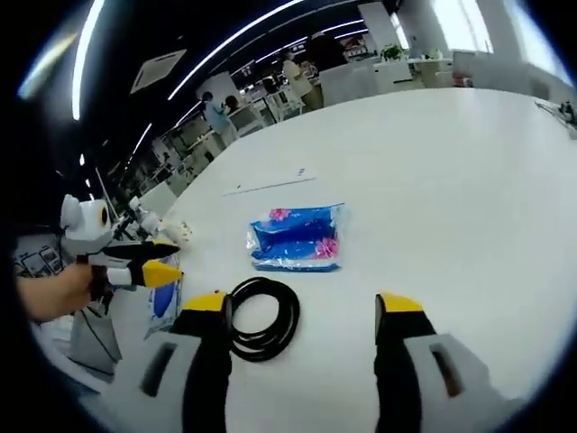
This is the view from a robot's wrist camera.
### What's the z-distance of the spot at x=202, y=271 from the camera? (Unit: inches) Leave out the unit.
12.3

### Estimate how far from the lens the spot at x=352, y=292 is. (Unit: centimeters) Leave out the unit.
18.0

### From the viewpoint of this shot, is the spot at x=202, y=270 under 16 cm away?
no

